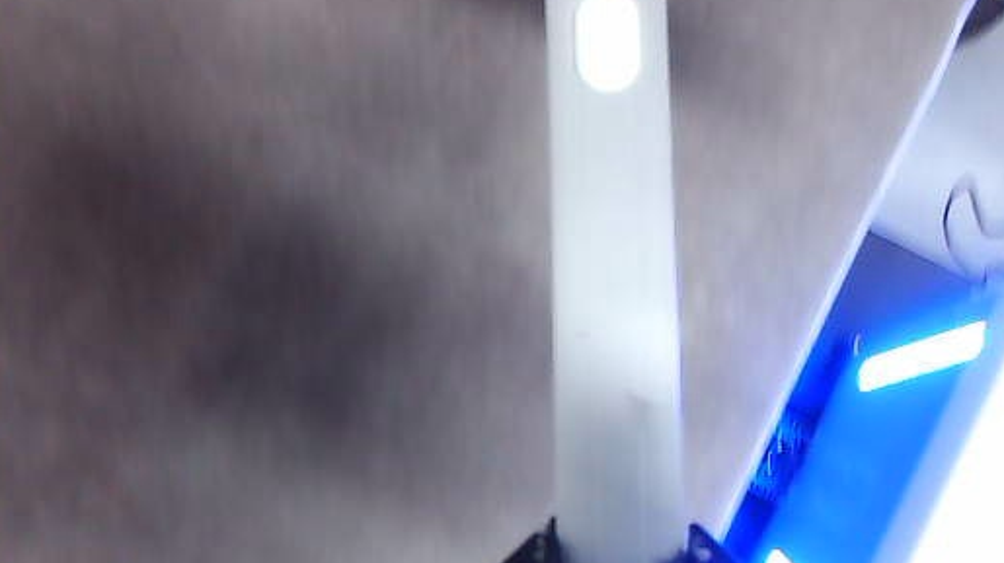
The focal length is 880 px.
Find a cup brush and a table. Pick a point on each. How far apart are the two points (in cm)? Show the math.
Cup brush: at (613, 297), depth ≈ 11.5 cm
Table: at (236, 297), depth ≈ 22.8 cm
Gap in the image plane ≈ 9.8 cm
Depth gap = 22.8 - 11.5 = 11.3 cm
Total distance = √(gap in the image plane² + depth gap²) = √(9.8² + 11.3²) = 15.0 cm
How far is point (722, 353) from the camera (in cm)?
23.8
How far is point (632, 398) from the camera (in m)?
0.114
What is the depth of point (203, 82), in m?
0.230
